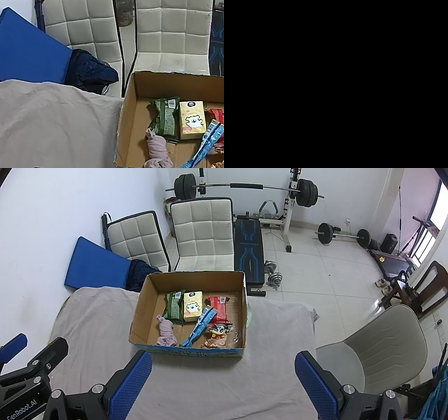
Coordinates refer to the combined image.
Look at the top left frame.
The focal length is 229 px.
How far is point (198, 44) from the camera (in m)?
1.242
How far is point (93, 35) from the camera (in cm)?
125.0
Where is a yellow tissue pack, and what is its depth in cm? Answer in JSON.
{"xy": [191, 125], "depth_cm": 53.7}
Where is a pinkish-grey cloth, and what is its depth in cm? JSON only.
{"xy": [66, 165], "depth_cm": 53.9}
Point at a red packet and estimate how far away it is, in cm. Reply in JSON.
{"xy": [221, 119], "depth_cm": 55.7}
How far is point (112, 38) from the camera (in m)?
1.262
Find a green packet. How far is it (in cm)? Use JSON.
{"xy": [165, 118], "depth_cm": 56.5}
